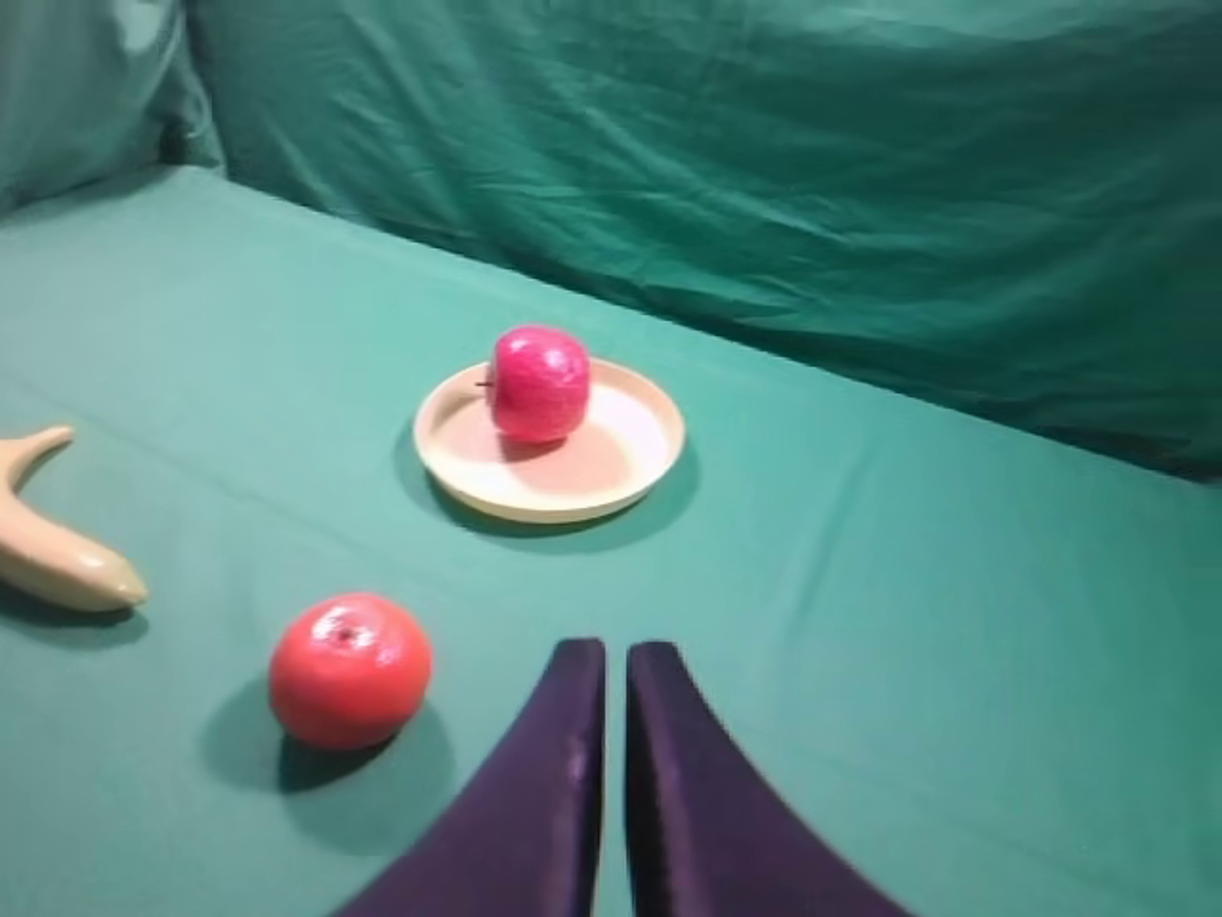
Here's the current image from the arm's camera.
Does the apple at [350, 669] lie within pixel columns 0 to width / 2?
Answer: Yes.
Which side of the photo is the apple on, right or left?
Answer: Left.
